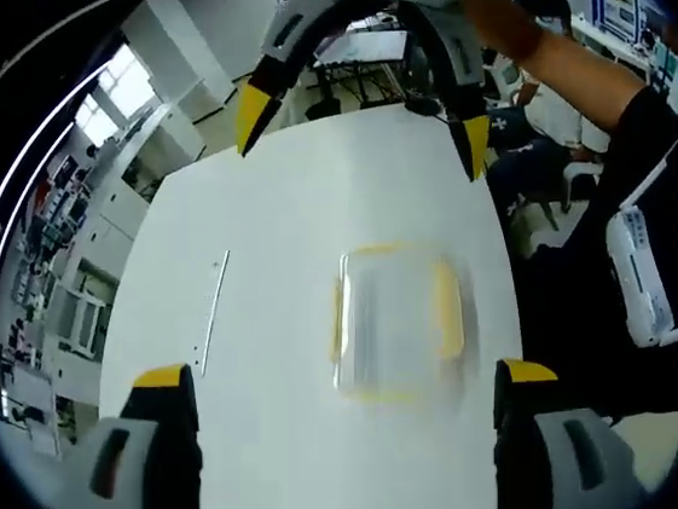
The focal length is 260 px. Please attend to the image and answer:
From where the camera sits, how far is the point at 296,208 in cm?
55.0

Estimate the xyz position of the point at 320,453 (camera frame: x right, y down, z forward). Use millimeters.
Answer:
(-29, 308, 304)

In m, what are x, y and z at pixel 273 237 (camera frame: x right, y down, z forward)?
(-0.139, -0.036, 0.531)

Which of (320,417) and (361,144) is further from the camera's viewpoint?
(361,144)

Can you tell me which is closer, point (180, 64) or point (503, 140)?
point (503, 140)

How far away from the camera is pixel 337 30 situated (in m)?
0.121

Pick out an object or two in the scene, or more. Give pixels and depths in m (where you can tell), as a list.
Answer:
- white table (290,227): 0.528 m
- clear storage box (394,320)

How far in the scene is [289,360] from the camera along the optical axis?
0.394 metres

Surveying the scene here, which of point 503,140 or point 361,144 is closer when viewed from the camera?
point 361,144

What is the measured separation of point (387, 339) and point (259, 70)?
0.363m

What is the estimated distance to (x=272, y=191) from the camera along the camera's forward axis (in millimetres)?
606

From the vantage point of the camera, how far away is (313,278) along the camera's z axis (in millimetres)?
454

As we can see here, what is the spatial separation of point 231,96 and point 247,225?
4204 millimetres

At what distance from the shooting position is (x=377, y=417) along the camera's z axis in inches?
12.29

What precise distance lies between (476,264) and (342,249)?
0.778 ft

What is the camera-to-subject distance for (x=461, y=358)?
31.6 cm

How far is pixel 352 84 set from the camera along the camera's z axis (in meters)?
2.340

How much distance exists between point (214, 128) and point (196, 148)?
61.9 cm
